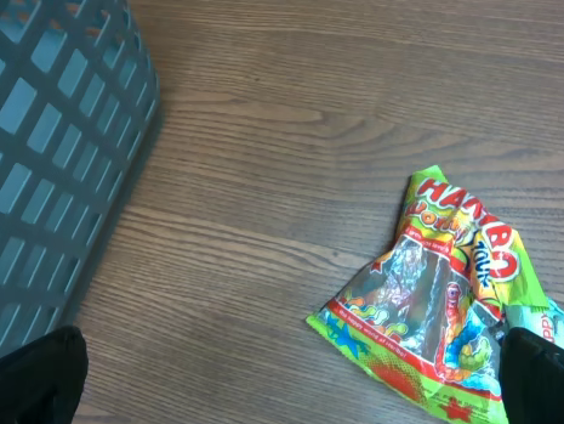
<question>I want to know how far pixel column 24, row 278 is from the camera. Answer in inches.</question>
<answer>approximately 9.3 in</answer>
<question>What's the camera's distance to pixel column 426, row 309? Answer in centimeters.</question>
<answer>approximately 26.5 cm</answer>
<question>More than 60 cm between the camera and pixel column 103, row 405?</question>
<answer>no</answer>
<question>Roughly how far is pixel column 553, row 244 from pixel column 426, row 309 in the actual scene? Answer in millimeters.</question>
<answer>approximately 128 mm</answer>
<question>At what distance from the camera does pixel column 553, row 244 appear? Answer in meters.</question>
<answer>approximately 0.303 m</answer>
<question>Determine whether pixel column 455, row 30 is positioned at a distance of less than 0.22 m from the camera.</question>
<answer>no</answer>
